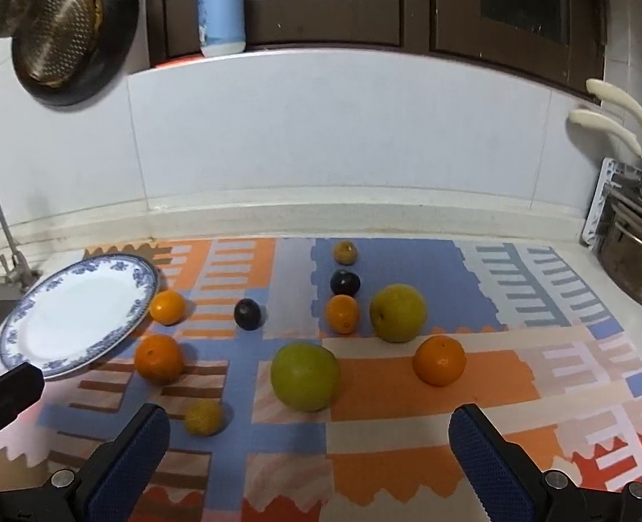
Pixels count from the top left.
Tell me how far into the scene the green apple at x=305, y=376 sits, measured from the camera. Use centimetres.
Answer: 21.0 centimetres
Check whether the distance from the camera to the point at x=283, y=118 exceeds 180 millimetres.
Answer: Yes
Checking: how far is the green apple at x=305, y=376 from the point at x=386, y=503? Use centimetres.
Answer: 9.7 centimetres
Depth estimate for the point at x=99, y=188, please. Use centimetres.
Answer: 43.1 centimetres
